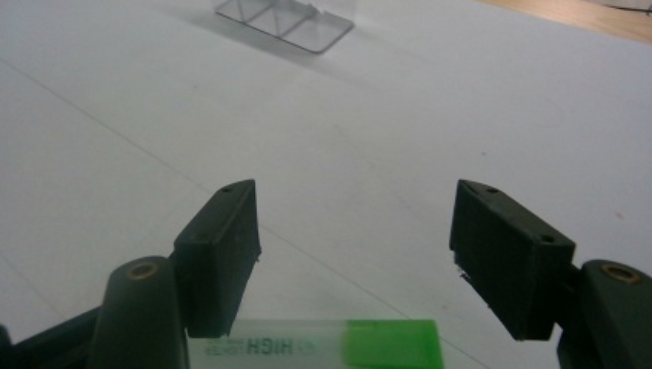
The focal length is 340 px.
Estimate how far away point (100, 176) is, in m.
0.209
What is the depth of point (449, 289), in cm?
16.6
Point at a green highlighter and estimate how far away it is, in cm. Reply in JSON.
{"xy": [265, 343], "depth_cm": 13.9}
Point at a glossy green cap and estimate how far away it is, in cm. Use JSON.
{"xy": [386, 343], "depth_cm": 13.9}
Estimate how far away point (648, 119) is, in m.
0.228
